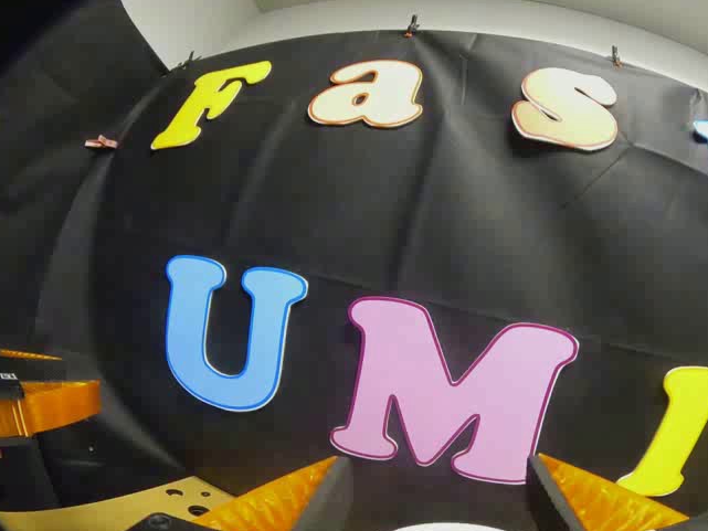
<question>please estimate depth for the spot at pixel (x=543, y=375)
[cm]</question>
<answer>43.1</answer>
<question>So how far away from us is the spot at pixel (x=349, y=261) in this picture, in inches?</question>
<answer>22.1</answer>
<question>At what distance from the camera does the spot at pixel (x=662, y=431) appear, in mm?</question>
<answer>342</answer>
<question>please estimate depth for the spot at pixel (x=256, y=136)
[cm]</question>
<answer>67.8</answer>
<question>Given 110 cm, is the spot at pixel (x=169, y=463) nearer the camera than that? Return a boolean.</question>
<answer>True</answer>
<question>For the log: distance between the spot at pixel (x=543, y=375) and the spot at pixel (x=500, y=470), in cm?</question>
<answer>19.0</answer>
